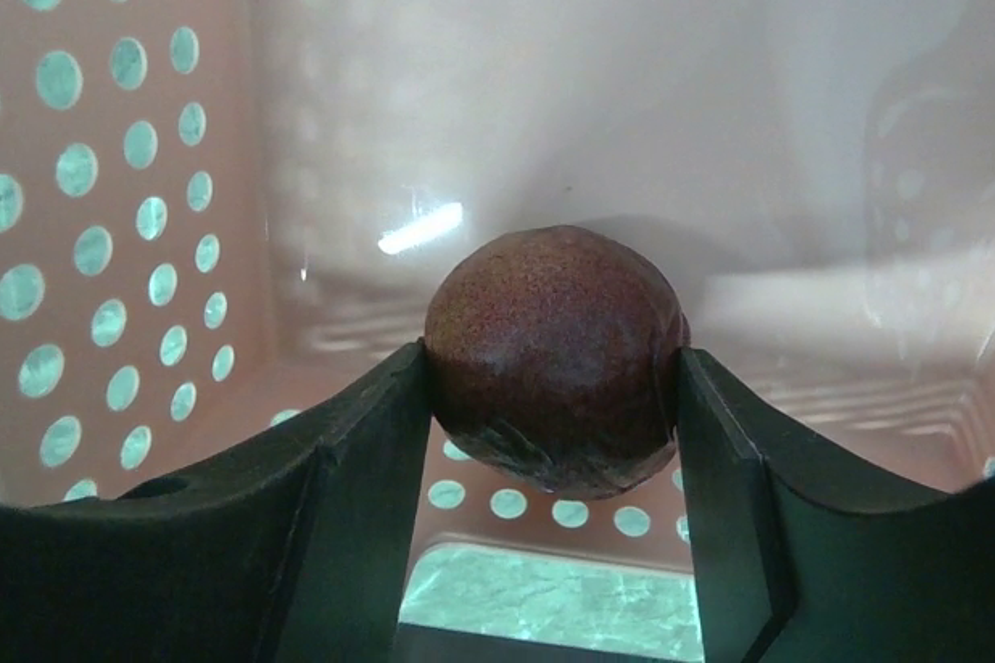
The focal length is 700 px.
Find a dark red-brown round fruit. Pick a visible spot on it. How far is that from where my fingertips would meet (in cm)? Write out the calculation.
Where the fingertips would meet: pixel (558, 361), depth ~ 14.9 cm
Dark red-brown round fruit: pixel (556, 324), depth ~ 13.4 cm
Ahead = object depth - fingertip depth = 13.4 - 14.9 = -1.5 cm
Right of the fingertips ~ 0.0 cm
Down from the fingertips ~ -0.9 cm
Total distance = sqrt(ahead**2 + right**2 + down**2) = sqrt((-1.5)**2 + 0.0**2 + (-0.9)**2) = 1.7 cm
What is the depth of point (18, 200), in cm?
10.5
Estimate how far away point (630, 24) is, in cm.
14.9
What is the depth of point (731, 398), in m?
0.109
